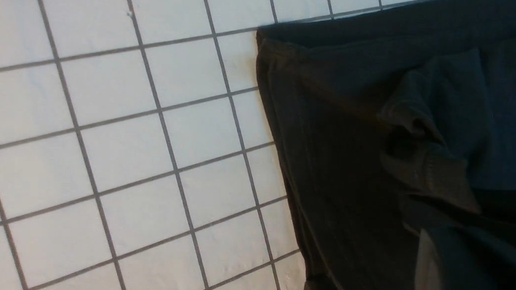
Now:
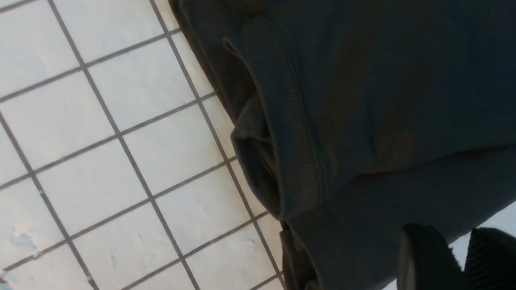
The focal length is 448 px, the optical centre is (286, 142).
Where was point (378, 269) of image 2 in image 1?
out of view
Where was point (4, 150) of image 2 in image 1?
out of view
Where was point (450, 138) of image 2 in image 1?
out of view
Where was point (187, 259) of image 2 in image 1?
out of view
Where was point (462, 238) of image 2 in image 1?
out of view
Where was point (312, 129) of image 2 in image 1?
out of view
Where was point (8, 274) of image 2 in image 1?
out of view
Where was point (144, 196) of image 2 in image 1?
out of view
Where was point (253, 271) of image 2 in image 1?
out of view
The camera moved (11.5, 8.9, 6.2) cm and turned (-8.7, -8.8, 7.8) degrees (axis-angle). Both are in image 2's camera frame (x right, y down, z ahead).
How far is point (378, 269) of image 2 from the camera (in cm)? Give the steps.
Match in image 1: out of view, so can't triangulate
Estimated depth ≈ 25.1 cm
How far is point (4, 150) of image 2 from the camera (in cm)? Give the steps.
Match in image 1: out of view, so can't triangulate
Estimated depth ≈ 22.5 cm
